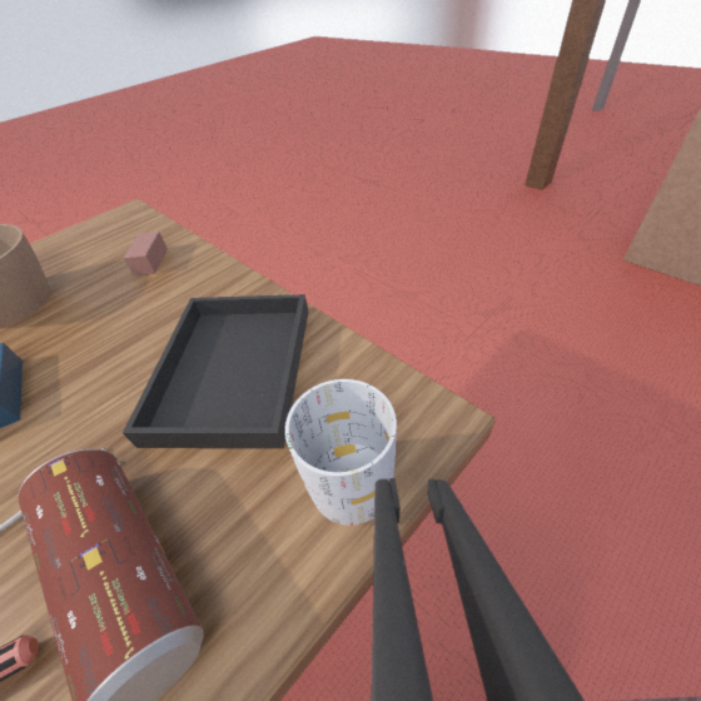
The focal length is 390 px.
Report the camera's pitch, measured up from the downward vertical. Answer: About 43 degrees.
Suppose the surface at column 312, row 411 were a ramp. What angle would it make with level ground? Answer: About 90 degrees.
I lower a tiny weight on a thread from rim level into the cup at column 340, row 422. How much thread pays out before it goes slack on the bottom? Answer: About 0.068 m.
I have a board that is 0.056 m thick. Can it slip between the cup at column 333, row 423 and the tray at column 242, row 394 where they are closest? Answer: No.
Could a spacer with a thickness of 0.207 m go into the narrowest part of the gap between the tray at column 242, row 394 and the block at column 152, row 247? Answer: No.
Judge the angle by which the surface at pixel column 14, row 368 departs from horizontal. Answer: About 90 degrees.
